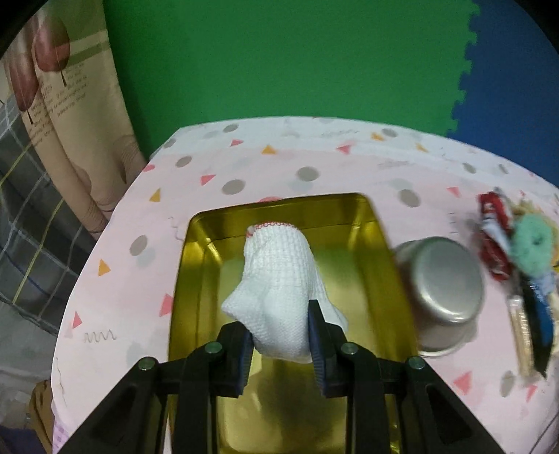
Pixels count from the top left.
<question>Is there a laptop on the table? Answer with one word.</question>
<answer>No</answer>
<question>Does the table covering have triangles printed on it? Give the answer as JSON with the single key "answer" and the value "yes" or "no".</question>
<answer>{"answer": "yes"}</answer>
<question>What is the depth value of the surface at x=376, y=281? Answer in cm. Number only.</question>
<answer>18.9</answer>
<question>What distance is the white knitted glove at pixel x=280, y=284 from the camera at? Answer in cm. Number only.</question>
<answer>12.3</answer>
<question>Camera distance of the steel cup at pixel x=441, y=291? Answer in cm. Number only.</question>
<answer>14.4</answer>
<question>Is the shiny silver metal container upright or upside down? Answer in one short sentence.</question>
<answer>It is upside down.</answer>
